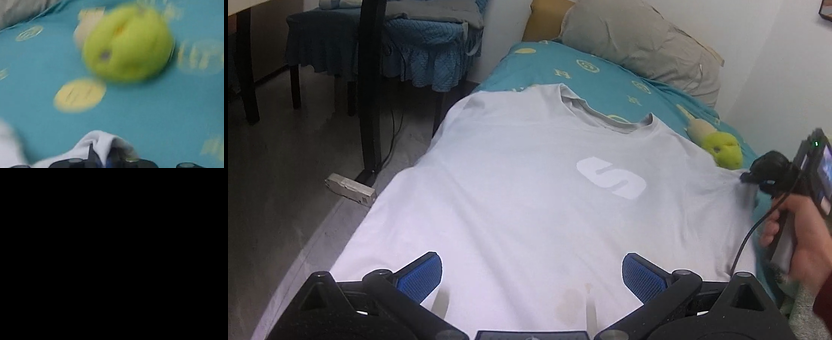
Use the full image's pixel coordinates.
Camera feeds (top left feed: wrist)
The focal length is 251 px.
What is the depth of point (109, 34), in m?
0.336
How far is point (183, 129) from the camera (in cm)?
25.2
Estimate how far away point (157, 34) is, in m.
0.325
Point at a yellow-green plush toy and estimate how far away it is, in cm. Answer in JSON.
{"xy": [128, 44], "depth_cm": 32.2}
